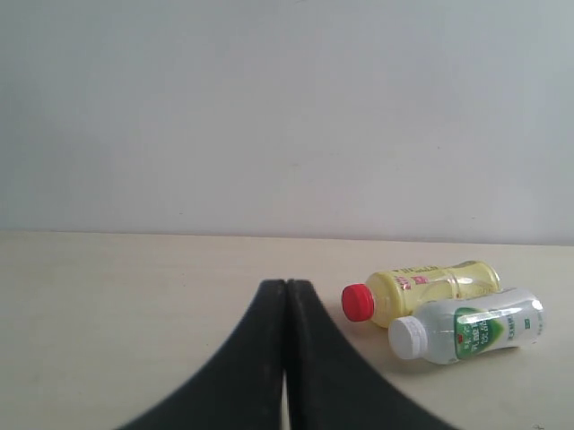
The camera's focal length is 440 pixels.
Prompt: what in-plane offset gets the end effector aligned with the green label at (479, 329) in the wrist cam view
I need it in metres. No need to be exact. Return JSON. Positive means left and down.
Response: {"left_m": -0.19, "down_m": 0.21}

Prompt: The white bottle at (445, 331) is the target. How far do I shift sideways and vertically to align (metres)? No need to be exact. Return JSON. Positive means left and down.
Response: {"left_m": -0.16, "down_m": 0.21}

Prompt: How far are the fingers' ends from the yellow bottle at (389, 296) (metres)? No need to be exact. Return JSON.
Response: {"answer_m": 0.39}

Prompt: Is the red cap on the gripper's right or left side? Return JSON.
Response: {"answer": "right"}

